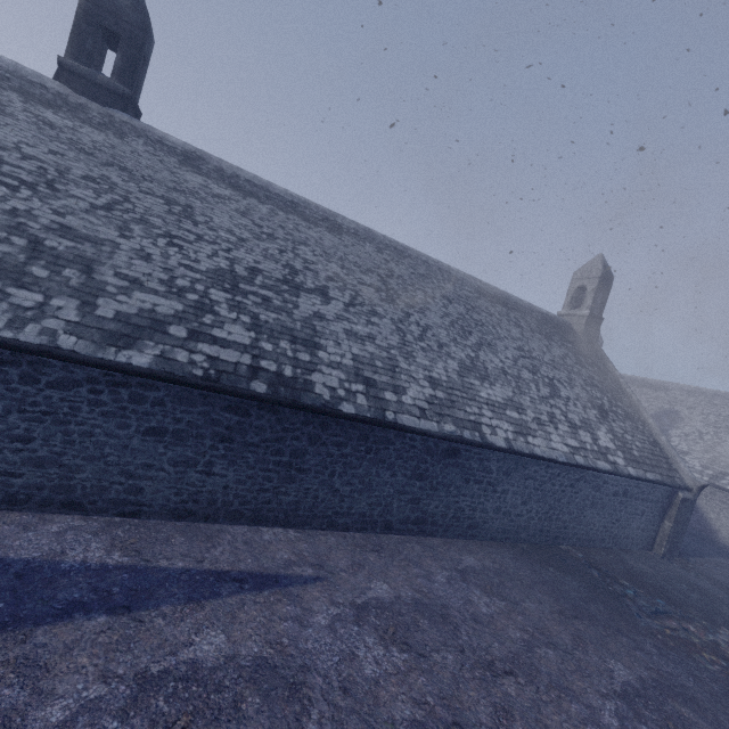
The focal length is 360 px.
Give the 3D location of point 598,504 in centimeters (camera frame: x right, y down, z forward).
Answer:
(822, 490, 1280)

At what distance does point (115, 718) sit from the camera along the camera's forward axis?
3740 mm

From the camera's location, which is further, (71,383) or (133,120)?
(133,120)

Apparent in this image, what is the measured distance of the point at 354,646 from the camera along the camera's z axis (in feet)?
18.2

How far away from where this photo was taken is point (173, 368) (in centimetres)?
677

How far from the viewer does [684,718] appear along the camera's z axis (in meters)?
6.14

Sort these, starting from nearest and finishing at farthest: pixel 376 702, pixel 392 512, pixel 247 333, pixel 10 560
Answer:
pixel 376 702 → pixel 10 560 → pixel 247 333 → pixel 392 512

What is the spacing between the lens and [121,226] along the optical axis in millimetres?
8438

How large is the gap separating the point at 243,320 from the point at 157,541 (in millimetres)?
4647

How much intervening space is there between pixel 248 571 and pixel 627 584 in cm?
1106

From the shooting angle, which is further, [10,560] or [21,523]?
[21,523]

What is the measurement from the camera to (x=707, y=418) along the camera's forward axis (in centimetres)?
2495

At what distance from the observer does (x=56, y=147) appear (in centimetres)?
904

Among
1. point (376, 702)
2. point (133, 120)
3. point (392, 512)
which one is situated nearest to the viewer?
point (376, 702)

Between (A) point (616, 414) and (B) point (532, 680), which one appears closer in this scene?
(B) point (532, 680)

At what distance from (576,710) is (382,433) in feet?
18.6

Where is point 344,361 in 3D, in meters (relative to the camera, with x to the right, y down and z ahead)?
(-0.50, -0.07, 9.20)

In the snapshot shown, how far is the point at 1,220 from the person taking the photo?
22.8ft

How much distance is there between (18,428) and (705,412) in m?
35.5

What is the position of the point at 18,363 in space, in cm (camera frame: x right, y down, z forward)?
(-563, -1, 593)

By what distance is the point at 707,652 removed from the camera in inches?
332

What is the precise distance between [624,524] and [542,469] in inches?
216

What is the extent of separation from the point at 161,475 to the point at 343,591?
410cm
